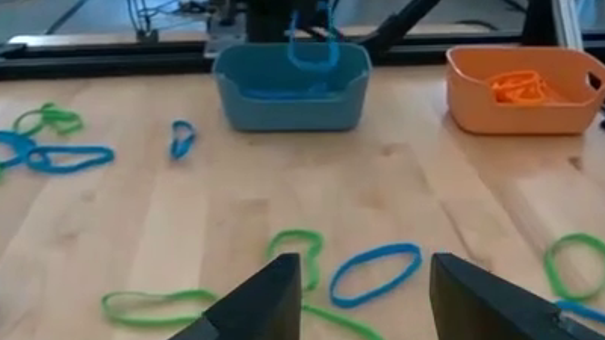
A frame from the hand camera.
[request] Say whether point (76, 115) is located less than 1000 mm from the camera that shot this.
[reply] Yes
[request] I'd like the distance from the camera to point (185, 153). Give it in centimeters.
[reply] 46.5 cm
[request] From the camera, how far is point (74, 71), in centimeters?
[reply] 62.7 cm
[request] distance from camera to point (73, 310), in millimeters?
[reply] 304 mm
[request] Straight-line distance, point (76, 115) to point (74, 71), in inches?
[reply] 5.0 in
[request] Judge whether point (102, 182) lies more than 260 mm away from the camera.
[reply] Yes
